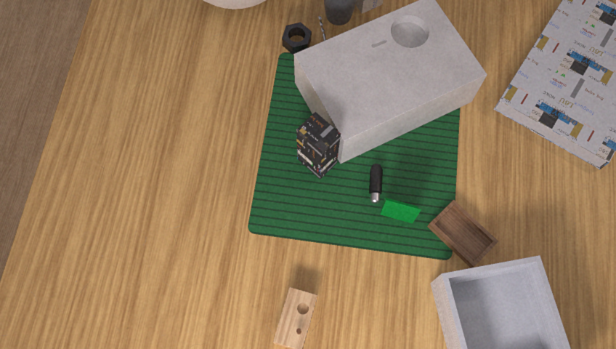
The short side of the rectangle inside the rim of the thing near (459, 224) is 38 millimeters.
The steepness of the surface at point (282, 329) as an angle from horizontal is 0°.
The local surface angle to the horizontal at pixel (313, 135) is 0°.
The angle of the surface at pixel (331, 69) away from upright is 90°.
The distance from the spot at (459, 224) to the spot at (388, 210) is 97 millimeters.
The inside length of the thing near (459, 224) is 67 millimeters.
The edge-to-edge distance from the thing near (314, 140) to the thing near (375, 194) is 46 millimeters.
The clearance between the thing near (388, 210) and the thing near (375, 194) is 5 millimeters.
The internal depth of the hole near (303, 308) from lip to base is 8 millimeters.
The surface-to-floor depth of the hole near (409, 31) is 16 millimeters.
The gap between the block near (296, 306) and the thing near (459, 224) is 172 millimeters.
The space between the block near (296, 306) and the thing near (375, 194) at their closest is 143 millimeters.
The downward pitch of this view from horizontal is 69°.
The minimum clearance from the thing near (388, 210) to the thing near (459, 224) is 20 millimeters.
